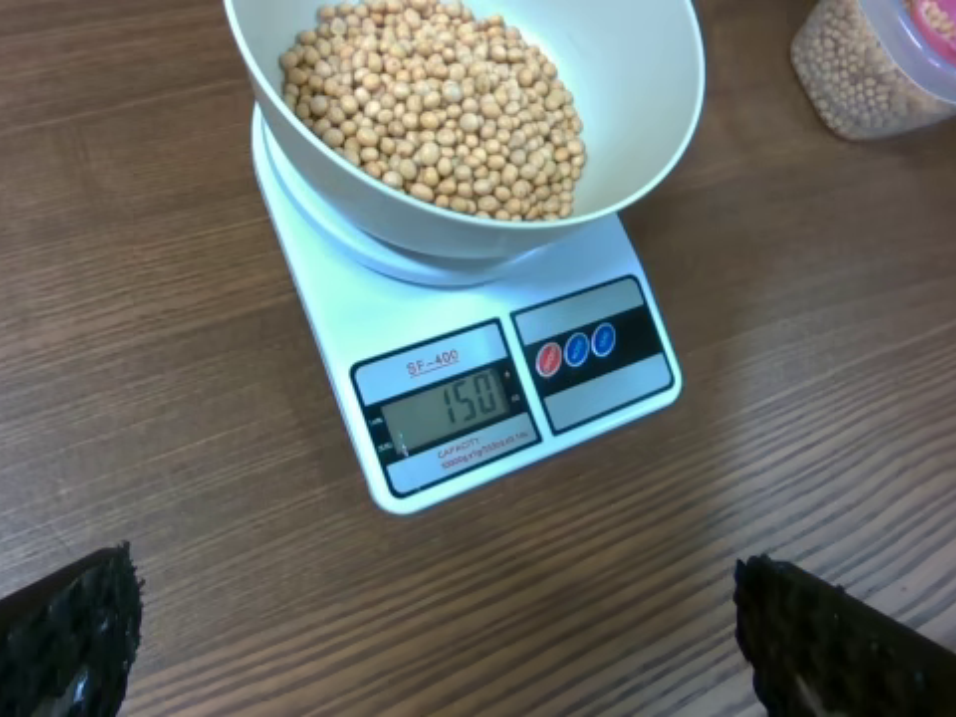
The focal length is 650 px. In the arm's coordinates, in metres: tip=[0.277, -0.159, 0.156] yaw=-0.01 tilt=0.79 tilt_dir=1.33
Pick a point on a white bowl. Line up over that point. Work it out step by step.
White bowl: pixel (622, 46)
Going straight down, the gripper lands at: (348, 573)
Gap right in the picture ≈ 0.092 m
Gap up in the picture ≈ 0.207 m
Picture right, in the arm's axes = (cos(yaw), sin(yaw)) = (cos(-0.01), sin(-0.01)) = (1.000, -0.010)
Picture up, in the arm's axes = (-sin(yaw), cos(yaw)) = (0.010, 1.000)
Move = gap right · picture right + gap up · picture up = 0.092 · (1.000, -0.010) + 0.207 · (0.010, 1.000) = (0.094, 0.206) m
New position = tip + move = (0.277, -0.159) + (0.094, 0.206) = (0.371, 0.047) m
Distance to move = √(0.094² + 0.206²) = 0.226 m
Lined up to begin with (within 0.02 m)? 0.226 ≥ 0.02, so no
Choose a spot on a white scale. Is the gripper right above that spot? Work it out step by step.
White scale: pixel (498, 359)
Going straight down, the gripper lands at: (348, 573)
Gap right in the picture ≈ 0.055 m
Gap up in the picture ≈ 0.087 m
Picture right, in the arm's axes = (cos(yaw), sin(yaw)) = (cos(-0.01), sin(-0.01)) = (1.000, -0.010)
Picture up, in the arm's axes = (-sin(yaw), cos(yaw)) = (0.010, 1.000)
Move = gap right · picture right + gap up · picture up = 0.055 · (1.000, -0.010) + 0.087 · (0.010, 1.000) = (0.056, 0.086) m
New position = tip + move = (0.277, -0.159) + (0.056, 0.086) = (0.333, -0.073) m
Distance to move = √(0.056² + 0.086²) = 0.103 m
Lined up (within 0.02 m)? 0.103 ≥ 0.02, so no
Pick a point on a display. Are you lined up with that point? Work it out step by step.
Display: pixel (463, 401)
Going straight down, the gripper lands at: (348, 573)
Gap right in the picture ≈ 0.040 m
Gap up in the picture ≈ 0.067 m
Picture right, in the arm's axes = (cos(yaw), sin(yaw)) = (cos(-0.01), sin(-0.01)) = (1.000, -0.010)
Picture up, in the arm's axes = (-sin(yaw), cos(yaw)) = (0.010, 1.000)
Move = gap right · picture right + gap up · picture up = 0.040 · (1.000, -0.010) + 0.067 · (0.010, 1.000) = (0.041, 0.067) m
New position = tip + move = (0.277, -0.159) + (0.041, 0.067) = (0.318, -0.092) m
Distance to move = √(0.041² + 0.067²) = 0.079 m
Lined up (within 0.02 m)? 0.079 ≥ 0.02, so no
